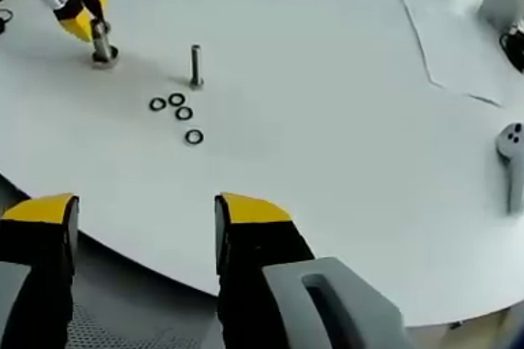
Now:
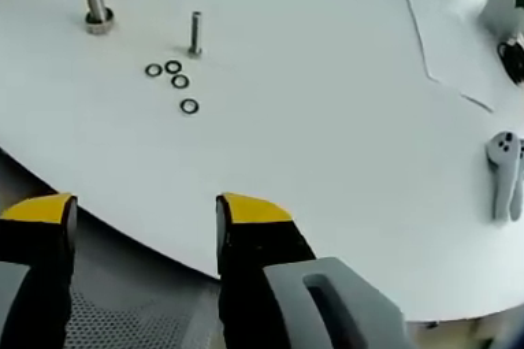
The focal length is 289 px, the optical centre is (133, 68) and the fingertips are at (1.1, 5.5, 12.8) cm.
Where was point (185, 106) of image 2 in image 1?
[190, 137]
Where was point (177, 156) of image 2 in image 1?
[182, 185]
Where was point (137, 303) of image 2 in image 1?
[145, 325]
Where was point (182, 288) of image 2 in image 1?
[192, 312]
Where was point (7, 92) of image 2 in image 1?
[17, 131]
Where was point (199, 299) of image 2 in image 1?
[209, 323]
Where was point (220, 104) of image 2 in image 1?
[225, 130]
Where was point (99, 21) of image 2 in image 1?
[105, 59]
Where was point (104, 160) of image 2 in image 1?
[111, 192]
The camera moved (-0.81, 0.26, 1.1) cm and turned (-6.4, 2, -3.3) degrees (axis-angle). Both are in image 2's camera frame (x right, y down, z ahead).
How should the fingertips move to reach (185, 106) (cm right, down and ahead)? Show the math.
Same point in image 1: (190, 137)
Lens distortion: small
Corrected for the turn = (190, 137) rotated by (6.4, -2, 3.3) degrees = (175, 106)
Shift in x = 175 - 185 = -10 px
Pixels from centre = 175 - 133 = 42 px
Depth = (focal length × move right - pixels from centre × move ahead) / shift = (289 × (-0.81) - 42 × 1.1) / (-10) = (-234.09 - 46.2) / (-10) = -280.29 / (-10) = 28.0 cm
Right of the camera = (x - centre x) × depth / focal length = (185 - 133) × 28.0 / 289 = 5.0 cm
Down from the camera = (y - centre y) × depth / focal length = (106 - 68) × 28.0 / 289 = 3.7 cm
Offset = (right, down, depth) - fingertips = (5.0, 3.7, 28.0) - (1.1, 5.5, 12.8) = (3.9, -1.8, 15.2) cm
Is that point where the fingertips would close? no
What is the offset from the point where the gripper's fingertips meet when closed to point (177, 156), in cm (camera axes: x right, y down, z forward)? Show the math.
Same point in image 1: (182, 185)
Lens distortion: too large to triangulate
Depth ≈ 25.3 cm
Right of the camera ≈ 4.0 cm
Down from the camera ≈ 8.0 cm
Offset = (right, down, depth) - fingertips = (4.0, 8.0, 25.3) - (1.1, 5.5, 12.8) = (2.9, 2.5, 12.5) cm
Is that point where the fingertips would close? no
